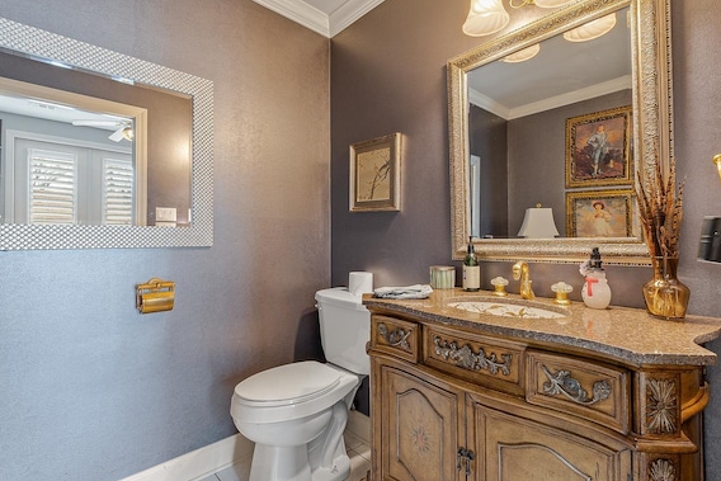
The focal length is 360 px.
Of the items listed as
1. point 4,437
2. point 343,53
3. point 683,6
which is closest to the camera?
point 683,6

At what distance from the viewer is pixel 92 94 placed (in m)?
1.47

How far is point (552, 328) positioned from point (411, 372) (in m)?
0.49

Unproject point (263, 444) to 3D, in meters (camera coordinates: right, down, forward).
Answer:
(-0.40, 0.85, 1.46)

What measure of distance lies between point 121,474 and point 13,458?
0.39 meters

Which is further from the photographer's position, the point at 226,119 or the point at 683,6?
the point at 226,119

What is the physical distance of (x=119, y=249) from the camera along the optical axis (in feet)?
4.95

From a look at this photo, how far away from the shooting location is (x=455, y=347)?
1056 millimetres

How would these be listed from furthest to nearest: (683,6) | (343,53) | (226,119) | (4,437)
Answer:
(343,53) > (226,119) > (4,437) > (683,6)

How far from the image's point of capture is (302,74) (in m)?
2.12

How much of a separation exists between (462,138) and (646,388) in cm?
112

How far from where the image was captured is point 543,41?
1330 millimetres

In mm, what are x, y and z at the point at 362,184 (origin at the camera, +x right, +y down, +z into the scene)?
(9, -307, 1988)

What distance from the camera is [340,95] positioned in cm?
217

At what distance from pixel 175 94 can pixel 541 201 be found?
1643 mm

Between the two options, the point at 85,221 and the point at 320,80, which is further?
the point at 320,80

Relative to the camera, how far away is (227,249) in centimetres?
181

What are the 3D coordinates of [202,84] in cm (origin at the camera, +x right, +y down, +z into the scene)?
(-76, -75, 172)

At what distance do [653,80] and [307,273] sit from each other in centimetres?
171

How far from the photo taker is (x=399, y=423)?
1.24 meters

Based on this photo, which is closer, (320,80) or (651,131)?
(651,131)

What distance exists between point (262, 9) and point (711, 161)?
2055mm

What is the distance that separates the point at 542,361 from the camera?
0.86 m
